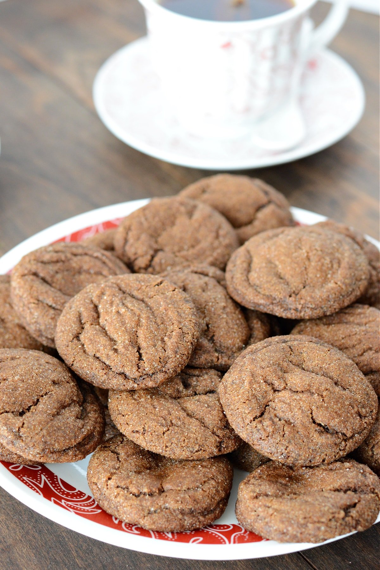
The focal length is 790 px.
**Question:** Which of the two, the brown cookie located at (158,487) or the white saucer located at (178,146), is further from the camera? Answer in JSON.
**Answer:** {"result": "white saucer"}

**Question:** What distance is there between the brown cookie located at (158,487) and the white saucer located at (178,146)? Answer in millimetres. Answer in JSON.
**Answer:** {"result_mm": 220}

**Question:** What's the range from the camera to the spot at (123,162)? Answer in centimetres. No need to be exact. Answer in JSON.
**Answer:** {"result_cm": 49}

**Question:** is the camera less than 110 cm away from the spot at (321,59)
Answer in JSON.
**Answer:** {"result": true}

